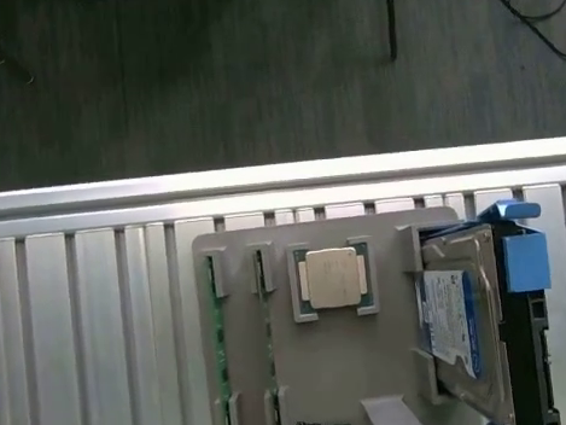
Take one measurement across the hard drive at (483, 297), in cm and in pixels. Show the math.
Actual size: about 10.1 cm
Edge pixels: (478, 225), (493, 424)
Size in pixels = sqrt((493 - 478)^2 + (424 - 225)^2) = 200 px
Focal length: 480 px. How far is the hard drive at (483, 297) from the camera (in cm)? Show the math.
Depth = focal length * actual size / size in pixels = 480 * 10.1 / 200 = 24.2 cm
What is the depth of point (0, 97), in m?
1.214
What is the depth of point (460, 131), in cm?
123.0
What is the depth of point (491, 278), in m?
0.226
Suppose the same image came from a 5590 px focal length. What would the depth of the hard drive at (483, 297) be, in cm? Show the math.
Depth = focal length * actual size / size in pixels = 5590 * 10.1 / 200 = 282.3 cm
